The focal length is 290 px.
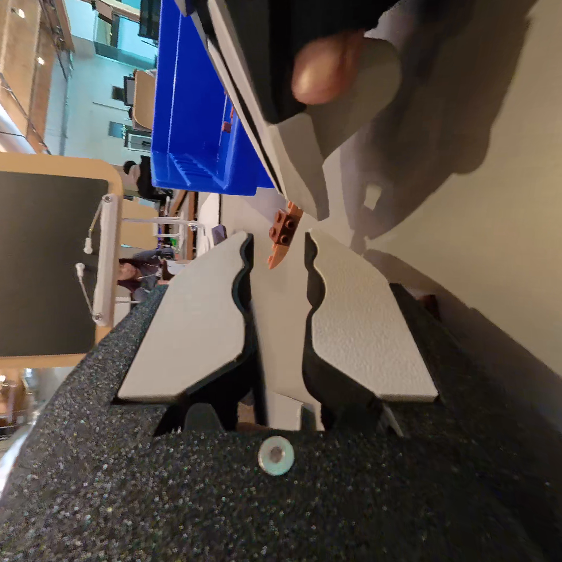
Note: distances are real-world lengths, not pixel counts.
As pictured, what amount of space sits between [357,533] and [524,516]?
0.091 feet

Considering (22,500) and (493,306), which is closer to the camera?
(22,500)

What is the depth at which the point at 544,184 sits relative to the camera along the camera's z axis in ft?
0.282

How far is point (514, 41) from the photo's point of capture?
0.299 ft

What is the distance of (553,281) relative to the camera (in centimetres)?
8.5

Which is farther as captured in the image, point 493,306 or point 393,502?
point 493,306

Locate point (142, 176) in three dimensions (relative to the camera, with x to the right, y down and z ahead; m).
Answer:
(-1.273, -0.988, 2.617)

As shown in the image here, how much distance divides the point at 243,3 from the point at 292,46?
1.8 cm

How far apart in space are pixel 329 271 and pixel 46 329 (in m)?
0.532

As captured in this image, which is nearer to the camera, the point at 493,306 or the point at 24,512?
the point at 24,512

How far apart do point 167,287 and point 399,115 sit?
13.0 centimetres

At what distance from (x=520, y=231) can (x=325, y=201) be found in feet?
0.229

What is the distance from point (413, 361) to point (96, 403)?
2.78 inches

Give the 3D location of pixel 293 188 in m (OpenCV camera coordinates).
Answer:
(0.005, -0.041, 0.123)

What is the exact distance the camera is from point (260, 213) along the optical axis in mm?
295

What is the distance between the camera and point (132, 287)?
7.501 ft

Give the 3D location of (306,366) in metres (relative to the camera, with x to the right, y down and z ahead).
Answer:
(0.007, 0.021, 0.079)

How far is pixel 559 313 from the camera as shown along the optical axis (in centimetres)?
8.4

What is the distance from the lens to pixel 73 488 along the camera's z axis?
4.9 centimetres

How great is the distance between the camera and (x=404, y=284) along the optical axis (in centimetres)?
13.3

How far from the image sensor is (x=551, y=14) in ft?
0.269
